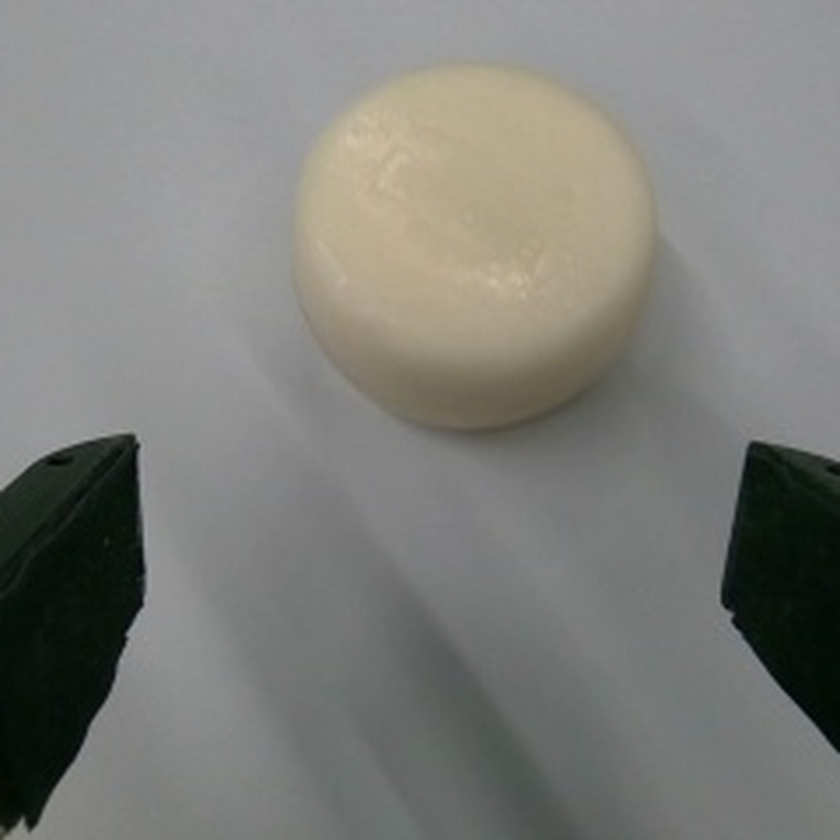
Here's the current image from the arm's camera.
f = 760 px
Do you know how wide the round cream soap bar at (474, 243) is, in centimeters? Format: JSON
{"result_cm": 6.2}
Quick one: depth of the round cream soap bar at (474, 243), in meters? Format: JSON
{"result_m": 0.130}
